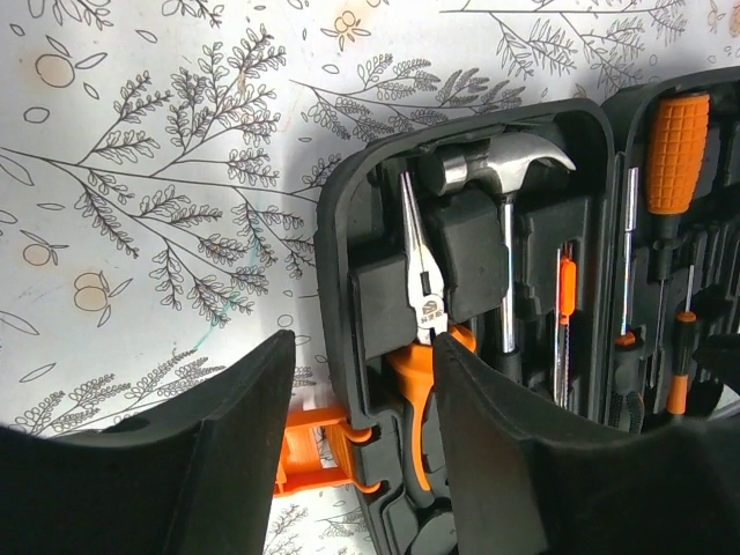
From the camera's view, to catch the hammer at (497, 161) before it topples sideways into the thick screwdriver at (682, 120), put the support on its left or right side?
right

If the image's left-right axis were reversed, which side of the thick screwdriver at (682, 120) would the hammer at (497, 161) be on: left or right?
right

